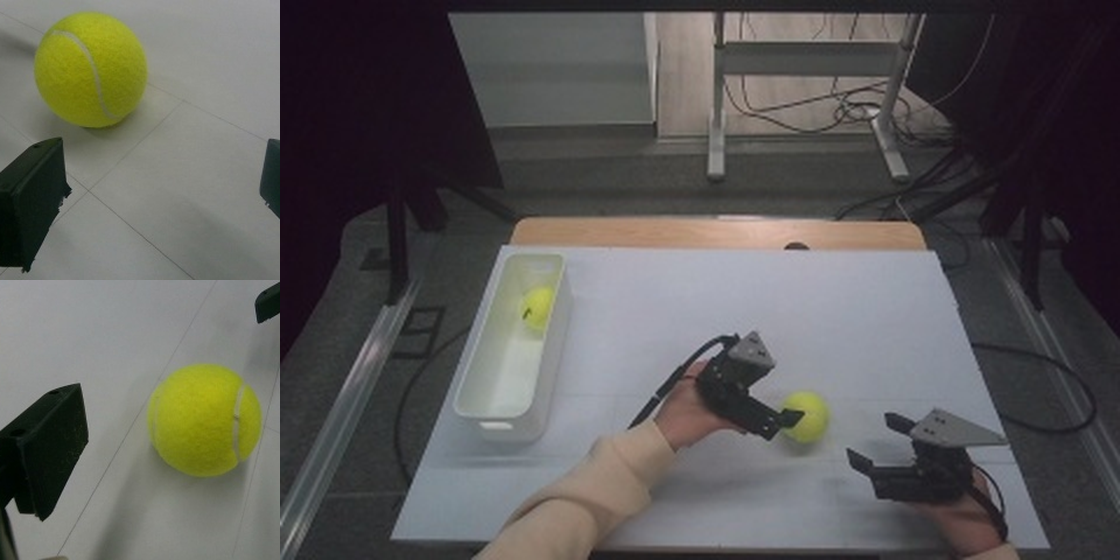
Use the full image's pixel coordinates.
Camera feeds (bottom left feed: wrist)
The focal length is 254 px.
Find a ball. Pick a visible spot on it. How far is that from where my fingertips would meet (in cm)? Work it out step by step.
Where the fingertips would meet: at (185, 409), depth ≈ 10.8 cm
Ball: at (204, 420), depth ≈ 12.2 cm
Ahead = object depth - fingertip depth = 12.2 - 10.8 = 1.4 cm
Right of the fingertips ≈ 1.0 cm
Down from the fingertips ≈ 0.5 cm
Distance = √(ahead² + right² + down²) = √(1.4² + 1.0² + 0.5²) = 1.8 cm
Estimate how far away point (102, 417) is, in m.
0.181
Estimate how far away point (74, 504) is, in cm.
14.9
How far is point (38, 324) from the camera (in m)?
0.214
